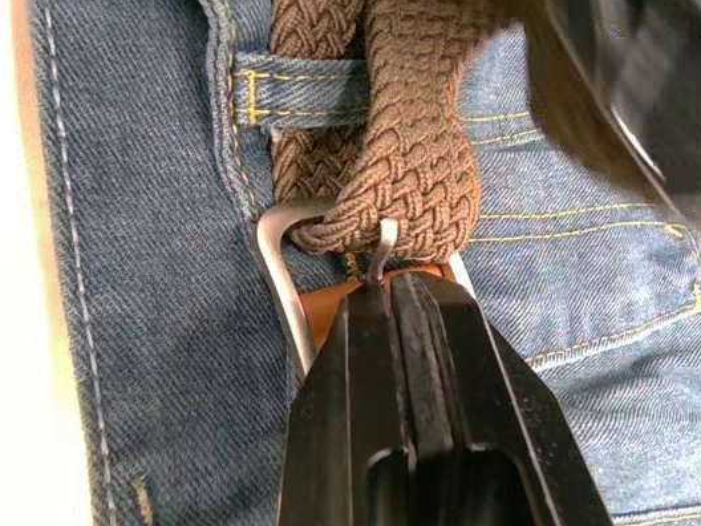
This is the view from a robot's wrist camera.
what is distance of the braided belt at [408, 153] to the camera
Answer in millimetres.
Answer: 98 mm
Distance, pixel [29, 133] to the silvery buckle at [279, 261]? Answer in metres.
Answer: 0.050 m
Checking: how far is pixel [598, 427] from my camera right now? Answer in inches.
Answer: 5.9 in
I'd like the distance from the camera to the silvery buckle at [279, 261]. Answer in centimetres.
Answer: 10.4 cm
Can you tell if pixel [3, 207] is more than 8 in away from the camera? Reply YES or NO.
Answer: NO
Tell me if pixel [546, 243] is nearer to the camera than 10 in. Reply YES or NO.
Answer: YES
